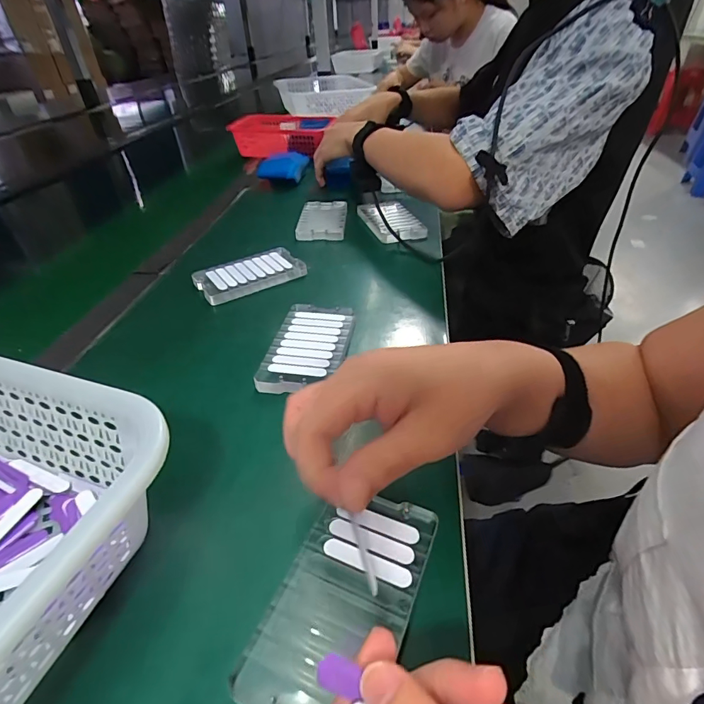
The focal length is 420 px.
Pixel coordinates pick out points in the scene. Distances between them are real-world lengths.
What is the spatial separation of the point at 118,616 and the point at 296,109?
1301mm

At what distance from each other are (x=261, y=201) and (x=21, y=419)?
1.781ft

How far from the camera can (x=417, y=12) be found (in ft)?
4.00

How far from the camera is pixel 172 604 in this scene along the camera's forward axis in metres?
0.23

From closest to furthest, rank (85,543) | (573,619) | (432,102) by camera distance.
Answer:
(85,543) < (573,619) < (432,102)

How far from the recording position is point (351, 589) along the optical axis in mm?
223

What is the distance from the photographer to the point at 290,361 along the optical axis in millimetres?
368

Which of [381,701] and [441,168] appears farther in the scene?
[441,168]

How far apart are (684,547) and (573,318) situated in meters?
0.60

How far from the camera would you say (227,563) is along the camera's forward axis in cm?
24.6

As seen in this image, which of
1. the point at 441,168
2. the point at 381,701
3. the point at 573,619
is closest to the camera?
the point at 381,701

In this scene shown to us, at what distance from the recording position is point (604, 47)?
0.42 meters

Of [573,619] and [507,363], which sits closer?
[507,363]

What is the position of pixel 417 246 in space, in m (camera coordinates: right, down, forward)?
(0.087, -0.141, 0.565)

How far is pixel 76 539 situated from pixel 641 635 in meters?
0.24

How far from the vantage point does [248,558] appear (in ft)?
0.81

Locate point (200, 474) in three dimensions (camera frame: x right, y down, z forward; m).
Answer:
(-0.105, 0.085, 0.292)

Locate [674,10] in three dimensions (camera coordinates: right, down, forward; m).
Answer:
(0.337, -0.357, 0.441)

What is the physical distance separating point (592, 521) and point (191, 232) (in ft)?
2.02

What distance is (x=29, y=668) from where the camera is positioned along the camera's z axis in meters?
0.19

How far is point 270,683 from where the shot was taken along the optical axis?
0.629ft

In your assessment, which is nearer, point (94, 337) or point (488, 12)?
point (94, 337)

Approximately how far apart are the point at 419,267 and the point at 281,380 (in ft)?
0.81
